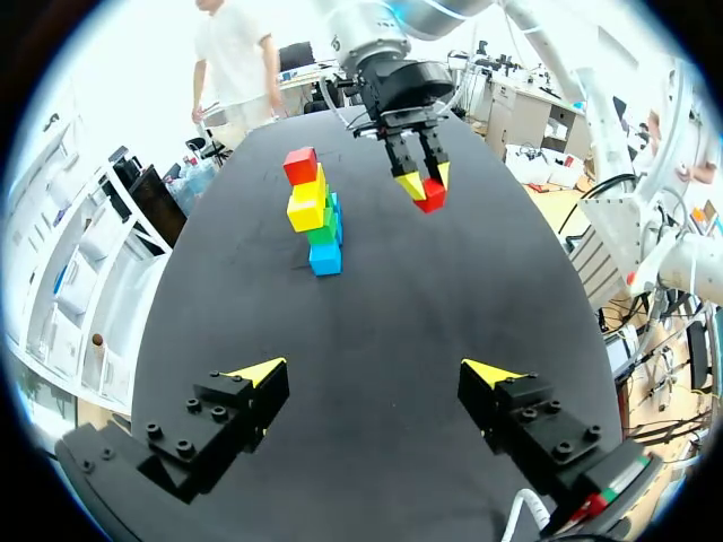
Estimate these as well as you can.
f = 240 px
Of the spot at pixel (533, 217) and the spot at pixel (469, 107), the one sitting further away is the spot at pixel (469, 107).
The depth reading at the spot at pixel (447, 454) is 0.165 m.
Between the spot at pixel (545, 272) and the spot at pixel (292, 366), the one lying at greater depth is the spot at pixel (545, 272).
